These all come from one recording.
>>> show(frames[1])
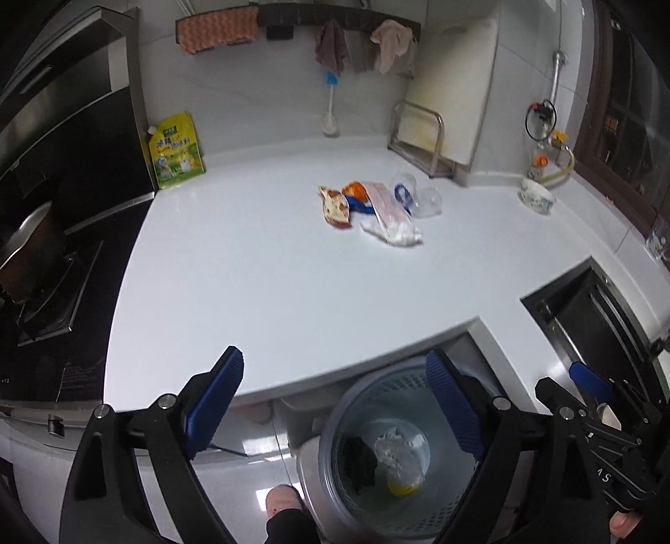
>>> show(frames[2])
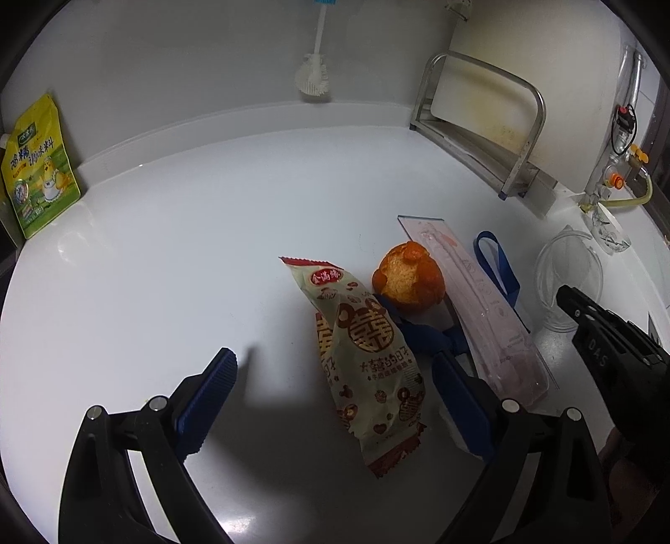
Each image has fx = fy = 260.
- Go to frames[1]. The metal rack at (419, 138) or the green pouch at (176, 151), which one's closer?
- The green pouch.
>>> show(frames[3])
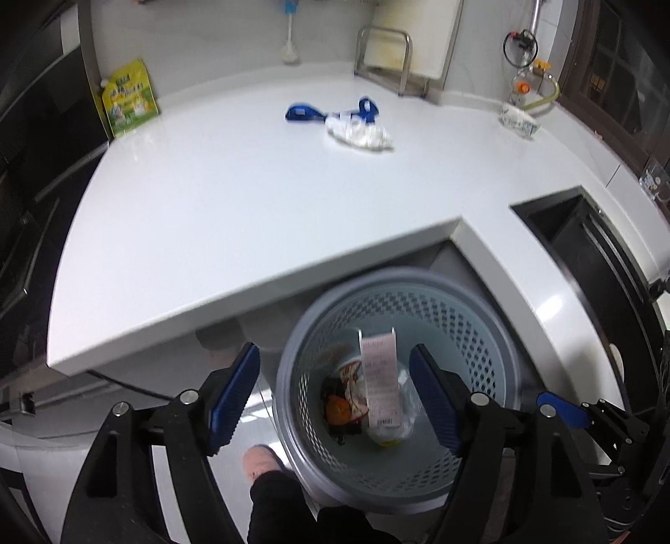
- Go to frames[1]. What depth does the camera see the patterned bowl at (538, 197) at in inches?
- Depth: 19.1 in.
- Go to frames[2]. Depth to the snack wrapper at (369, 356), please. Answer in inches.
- That's 4.2 in.
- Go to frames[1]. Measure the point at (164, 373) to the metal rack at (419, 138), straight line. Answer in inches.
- Around 27.9 in.
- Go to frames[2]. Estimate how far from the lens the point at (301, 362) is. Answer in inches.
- Approximately 5.3 in.
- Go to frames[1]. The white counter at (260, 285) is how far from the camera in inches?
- The camera is 12.4 in from the white counter at (260, 285).
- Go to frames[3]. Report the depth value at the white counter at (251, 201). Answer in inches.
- I'd estimate 9.4 in.
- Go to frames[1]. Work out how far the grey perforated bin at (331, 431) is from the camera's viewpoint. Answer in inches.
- I'd say 10.3 in.
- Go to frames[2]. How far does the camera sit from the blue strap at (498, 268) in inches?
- Close to 7.8 in.
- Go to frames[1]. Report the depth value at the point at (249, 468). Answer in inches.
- 29.3 in from the camera.
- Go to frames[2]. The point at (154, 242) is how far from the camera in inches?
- Roughly 6.7 in from the viewpoint.
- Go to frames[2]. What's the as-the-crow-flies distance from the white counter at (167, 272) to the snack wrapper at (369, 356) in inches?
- Best guess: 5.8 in.
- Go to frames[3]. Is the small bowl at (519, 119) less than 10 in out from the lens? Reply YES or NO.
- NO
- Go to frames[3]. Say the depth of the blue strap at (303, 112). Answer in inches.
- Roughly 12.9 in.
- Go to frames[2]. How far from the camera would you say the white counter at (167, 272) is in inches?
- Approximately 6.1 in.
